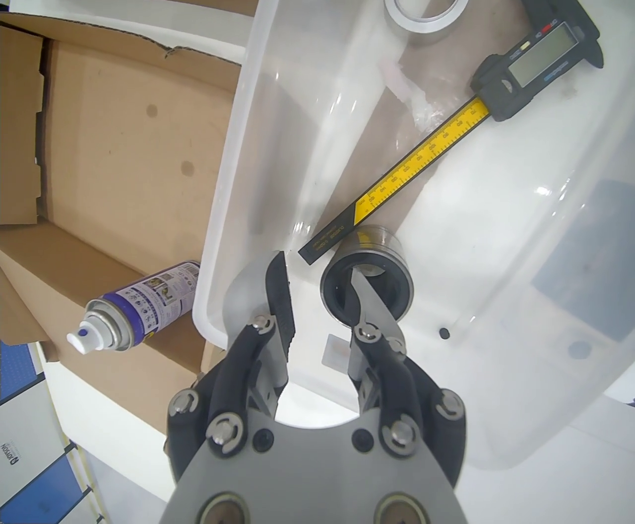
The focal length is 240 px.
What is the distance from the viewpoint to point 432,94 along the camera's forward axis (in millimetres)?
148

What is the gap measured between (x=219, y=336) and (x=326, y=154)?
0.146 m

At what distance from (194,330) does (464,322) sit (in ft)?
0.794

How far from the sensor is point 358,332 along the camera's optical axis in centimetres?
9.5

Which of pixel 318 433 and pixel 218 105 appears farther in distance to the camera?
pixel 218 105

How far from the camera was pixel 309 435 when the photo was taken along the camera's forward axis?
61 mm

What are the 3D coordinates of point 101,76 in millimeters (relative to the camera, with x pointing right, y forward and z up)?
(-195, 197, 181)

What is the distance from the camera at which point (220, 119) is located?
186 mm

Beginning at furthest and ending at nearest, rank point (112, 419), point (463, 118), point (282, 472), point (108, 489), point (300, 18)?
point (108, 489)
point (112, 419)
point (463, 118)
point (300, 18)
point (282, 472)

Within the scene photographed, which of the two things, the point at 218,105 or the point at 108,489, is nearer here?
the point at 218,105

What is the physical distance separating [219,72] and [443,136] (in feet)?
0.478

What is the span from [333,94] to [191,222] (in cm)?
16.4

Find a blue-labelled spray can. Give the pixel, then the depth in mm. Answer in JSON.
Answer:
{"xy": [145, 302], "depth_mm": 170}

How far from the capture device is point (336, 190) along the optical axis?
18.3 centimetres

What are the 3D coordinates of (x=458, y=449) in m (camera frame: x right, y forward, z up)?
(0.039, 0.060, -0.047)

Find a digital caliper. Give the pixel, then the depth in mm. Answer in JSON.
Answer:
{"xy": [422, 154], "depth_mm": 154}

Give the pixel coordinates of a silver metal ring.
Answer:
[422, 23]

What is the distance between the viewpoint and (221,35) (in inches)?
6.61

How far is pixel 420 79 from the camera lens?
147mm

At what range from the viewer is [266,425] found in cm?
6.3
